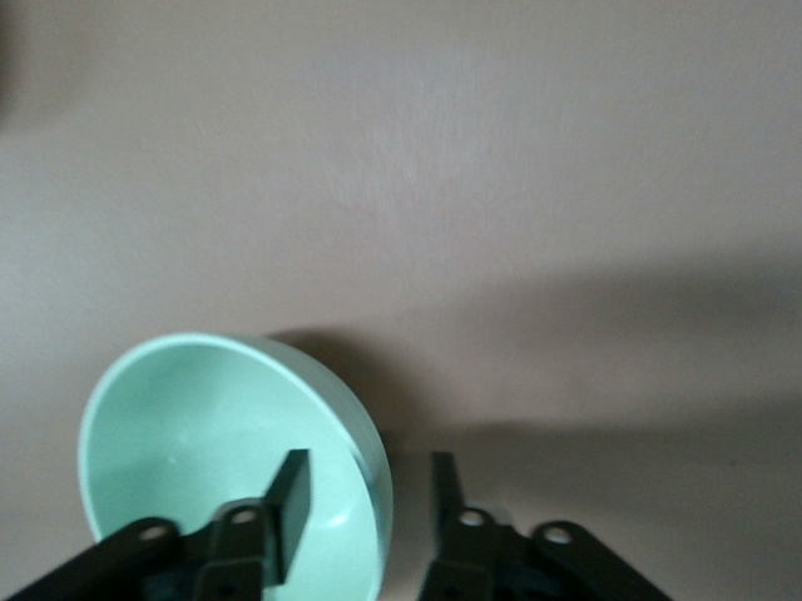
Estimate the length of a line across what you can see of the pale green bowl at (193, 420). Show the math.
Actual size ≈ 11.4 cm
Edges: (88, 407), (391, 509)
Apparent size = √((391 - 88)² + (509 - 407)²) = 320 px
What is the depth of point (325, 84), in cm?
20.4
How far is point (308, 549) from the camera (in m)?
0.215
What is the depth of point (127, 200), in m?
0.245
